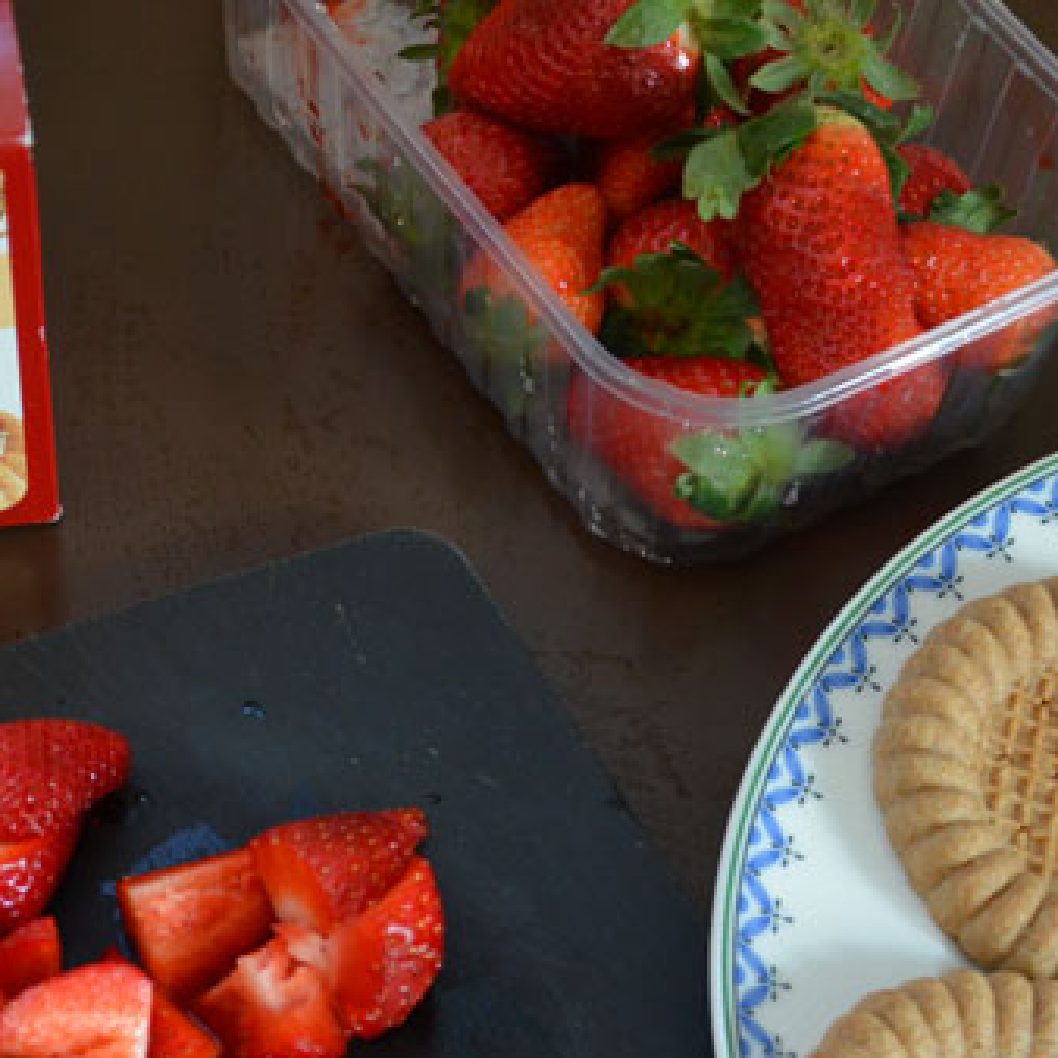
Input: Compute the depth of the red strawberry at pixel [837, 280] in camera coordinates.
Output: About 22.5 inches.
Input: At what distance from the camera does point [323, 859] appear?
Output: It's 20.9 inches away.
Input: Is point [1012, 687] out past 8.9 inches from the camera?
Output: Yep
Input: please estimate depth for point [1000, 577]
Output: Its depth is about 22.7 inches.
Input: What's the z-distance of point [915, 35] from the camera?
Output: I'd estimate 25.6 inches.
